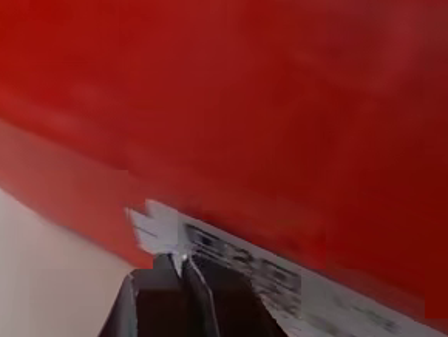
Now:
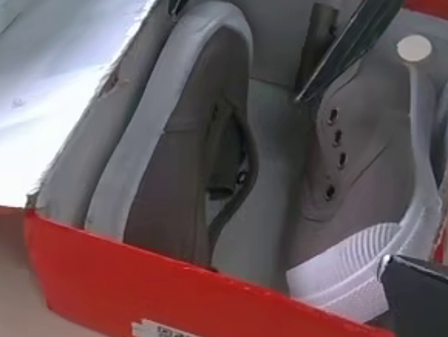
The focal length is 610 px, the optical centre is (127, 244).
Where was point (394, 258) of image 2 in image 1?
on the gripper
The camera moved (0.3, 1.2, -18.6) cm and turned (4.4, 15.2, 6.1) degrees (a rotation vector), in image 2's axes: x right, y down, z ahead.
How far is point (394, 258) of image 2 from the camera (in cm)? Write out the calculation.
In image 1: it moves with the camera, so can't triangulate
Depth by eye ≈ 10.2 cm
